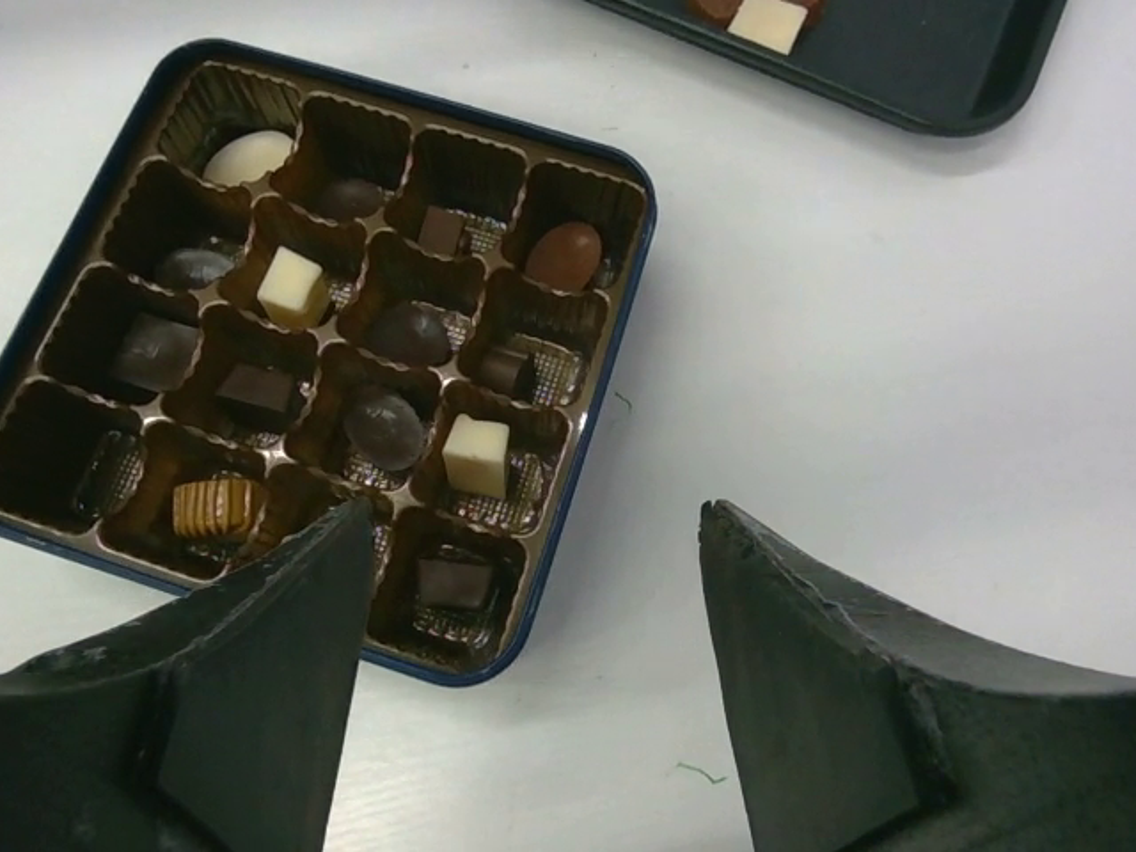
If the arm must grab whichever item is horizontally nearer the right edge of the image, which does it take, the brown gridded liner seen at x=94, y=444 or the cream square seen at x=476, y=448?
The cream square
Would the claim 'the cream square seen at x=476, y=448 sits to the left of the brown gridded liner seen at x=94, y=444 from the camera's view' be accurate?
No
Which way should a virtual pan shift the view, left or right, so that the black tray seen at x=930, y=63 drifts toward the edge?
Left
